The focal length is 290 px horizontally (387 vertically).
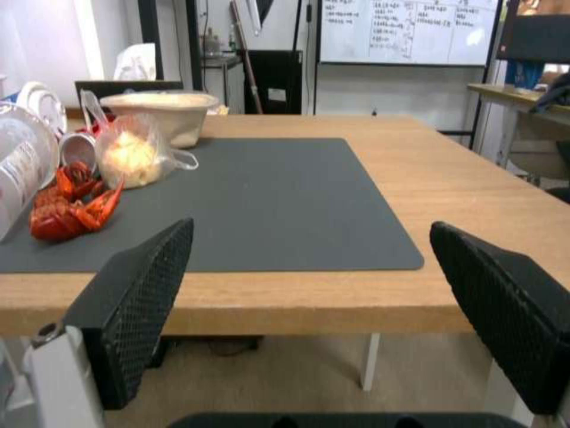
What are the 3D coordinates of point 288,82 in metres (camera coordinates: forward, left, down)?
(2.643, -0.023, -0.917)

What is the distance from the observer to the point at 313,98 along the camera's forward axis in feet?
8.740

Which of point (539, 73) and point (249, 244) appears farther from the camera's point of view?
point (539, 73)

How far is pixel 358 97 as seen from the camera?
9.316 ft

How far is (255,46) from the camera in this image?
2578 mm

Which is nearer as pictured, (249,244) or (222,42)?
(249,244)

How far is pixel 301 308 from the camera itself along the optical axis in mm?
204

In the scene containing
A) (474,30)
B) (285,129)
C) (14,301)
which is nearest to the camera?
(14,301)

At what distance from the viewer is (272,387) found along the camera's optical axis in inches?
40.97

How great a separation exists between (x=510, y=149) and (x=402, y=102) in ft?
6.078

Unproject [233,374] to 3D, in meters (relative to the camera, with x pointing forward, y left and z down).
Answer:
(1.077, 0.195, 0.447)

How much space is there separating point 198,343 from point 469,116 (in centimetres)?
306.1

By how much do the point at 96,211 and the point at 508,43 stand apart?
1.408m

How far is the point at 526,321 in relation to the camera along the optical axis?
0.075 meters

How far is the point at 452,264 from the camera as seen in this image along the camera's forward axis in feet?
0.347

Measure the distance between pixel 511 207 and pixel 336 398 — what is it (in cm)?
84.5

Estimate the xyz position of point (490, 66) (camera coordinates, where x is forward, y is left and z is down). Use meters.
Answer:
(2.542, -1.824, -0.996)

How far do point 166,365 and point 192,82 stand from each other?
953 mm

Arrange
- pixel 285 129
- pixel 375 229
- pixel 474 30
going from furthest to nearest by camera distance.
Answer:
1. pixel 474 30
2. pixel 285 129
3. pixel 375 229

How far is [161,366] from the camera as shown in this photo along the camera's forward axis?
109.6cm

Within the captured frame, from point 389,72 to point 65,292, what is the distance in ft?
9.898

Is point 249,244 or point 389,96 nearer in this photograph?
point 249,244

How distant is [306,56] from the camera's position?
8.387 ft
